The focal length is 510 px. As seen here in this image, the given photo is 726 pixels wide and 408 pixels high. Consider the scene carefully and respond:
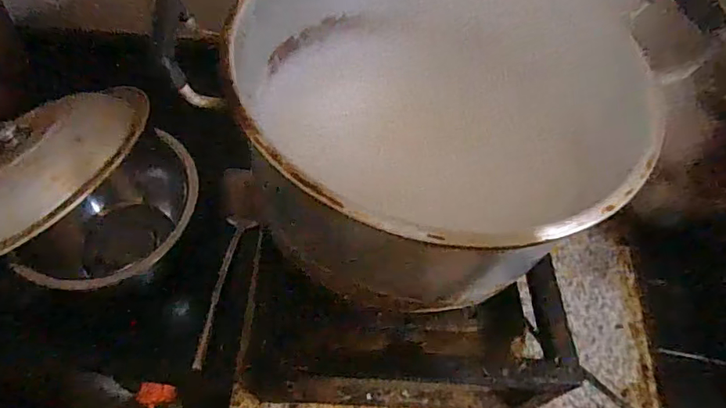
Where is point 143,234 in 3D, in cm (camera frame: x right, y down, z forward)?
(-36.0, 4.9, 79.7)

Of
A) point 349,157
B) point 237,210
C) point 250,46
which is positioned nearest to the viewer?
point 250,46

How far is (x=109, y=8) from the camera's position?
0.876 meters

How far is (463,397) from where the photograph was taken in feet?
2.287

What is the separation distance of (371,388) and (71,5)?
811 mm

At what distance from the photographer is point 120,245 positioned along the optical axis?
76.8 centimetres

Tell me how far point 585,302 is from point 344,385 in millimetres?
389

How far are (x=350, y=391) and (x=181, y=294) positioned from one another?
1.161 ft

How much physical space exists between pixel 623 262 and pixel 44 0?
3.453ft

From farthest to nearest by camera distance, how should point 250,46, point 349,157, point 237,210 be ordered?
point 237,210 > point 349,157 > point 250,46

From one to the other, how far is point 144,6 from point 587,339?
3.069ft

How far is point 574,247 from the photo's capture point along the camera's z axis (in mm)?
854

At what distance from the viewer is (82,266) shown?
2.341 feet

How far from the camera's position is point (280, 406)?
2.194ft

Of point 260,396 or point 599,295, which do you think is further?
point 599,295

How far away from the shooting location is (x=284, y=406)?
669mm

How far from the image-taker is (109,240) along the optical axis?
751 millimetres

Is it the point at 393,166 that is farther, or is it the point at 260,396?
the point at 393,166

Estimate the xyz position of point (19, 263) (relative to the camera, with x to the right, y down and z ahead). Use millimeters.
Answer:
(-440, 77, 606)

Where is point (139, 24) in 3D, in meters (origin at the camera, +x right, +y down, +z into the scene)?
(-0.428, -0.344, 0.913)

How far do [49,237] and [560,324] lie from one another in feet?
2.144

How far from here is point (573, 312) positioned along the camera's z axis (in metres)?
0.797

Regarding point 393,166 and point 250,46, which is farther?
point 393,166
